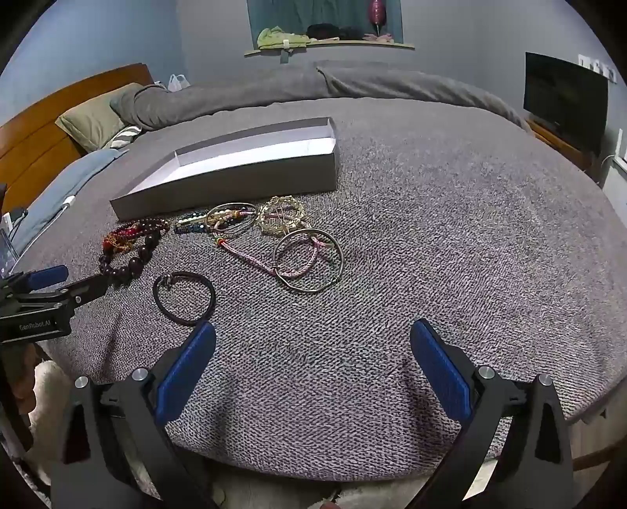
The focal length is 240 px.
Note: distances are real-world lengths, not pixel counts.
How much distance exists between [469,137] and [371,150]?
0.229m

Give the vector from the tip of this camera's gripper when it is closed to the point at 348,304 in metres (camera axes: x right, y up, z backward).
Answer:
(0.023, 0.006, -0.021)

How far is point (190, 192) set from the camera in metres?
0.219

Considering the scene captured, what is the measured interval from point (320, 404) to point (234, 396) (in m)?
0.051

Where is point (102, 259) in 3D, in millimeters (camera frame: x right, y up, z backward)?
(-223, -3, -188)

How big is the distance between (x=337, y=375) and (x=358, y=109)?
59.8cm

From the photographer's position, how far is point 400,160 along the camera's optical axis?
0.258 metres

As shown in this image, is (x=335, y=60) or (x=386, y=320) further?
(x=335, y=60)

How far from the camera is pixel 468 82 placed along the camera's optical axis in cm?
155.4

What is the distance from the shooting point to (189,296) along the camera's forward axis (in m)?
0.166

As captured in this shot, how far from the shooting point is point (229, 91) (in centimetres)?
75.6

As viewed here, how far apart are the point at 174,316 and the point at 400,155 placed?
0.987 ft

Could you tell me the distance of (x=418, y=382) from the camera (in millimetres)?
112

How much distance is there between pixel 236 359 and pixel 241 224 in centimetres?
11.2

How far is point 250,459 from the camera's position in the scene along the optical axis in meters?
0.093

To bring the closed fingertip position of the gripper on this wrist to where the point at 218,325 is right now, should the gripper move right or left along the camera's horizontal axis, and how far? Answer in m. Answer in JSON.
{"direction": "left", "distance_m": 0.064}

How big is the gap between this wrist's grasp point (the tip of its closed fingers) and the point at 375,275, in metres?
0.058

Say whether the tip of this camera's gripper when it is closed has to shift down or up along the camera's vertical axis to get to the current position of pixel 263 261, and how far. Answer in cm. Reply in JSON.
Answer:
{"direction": "up", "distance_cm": 3.3}

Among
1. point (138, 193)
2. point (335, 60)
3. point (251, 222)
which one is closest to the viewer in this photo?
point (251, 222)

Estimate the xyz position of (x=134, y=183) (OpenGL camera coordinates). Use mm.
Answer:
(-265, 111, -280)

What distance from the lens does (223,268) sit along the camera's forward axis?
17.4 cm

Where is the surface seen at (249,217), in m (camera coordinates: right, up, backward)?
(-0.053, 0.035, -0.205)

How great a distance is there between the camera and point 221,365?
0.436ft

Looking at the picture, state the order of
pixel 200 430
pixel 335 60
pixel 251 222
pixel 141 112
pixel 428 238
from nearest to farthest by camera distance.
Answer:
pixel 200 430 < pixel 428 238 < pixel 251 222 < pixel 141 112 < pixel 335 60

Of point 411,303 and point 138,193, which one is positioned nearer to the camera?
point 411,303

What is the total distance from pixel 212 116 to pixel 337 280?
88.1 cm

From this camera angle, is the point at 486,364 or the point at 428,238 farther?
the point at 428,238
